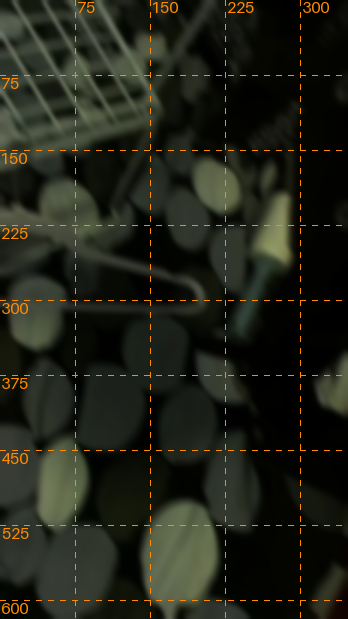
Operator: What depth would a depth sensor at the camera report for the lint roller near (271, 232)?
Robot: about 50.4 centimeters
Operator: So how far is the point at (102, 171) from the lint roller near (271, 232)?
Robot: about 25.1 centimeters
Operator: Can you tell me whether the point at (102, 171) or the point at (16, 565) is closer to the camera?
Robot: the point at (16, 565)
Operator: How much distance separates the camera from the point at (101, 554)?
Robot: about 39.2 centimeters
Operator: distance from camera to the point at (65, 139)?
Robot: about 30.5 centimeters
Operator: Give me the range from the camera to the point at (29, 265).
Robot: about 43.9 centimeters
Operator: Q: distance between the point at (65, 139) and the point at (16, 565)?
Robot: about 43.9 centimeters
